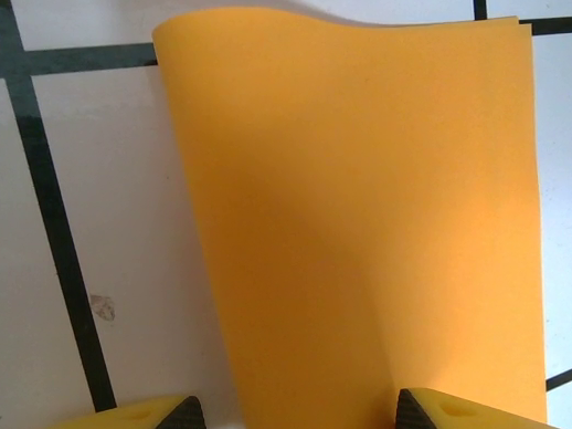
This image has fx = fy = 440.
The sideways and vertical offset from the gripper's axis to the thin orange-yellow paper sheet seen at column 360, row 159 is 1.4 centimetres to the right and 4.7 centimetres up.
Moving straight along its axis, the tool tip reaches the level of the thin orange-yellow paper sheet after 2.5 centimetres.
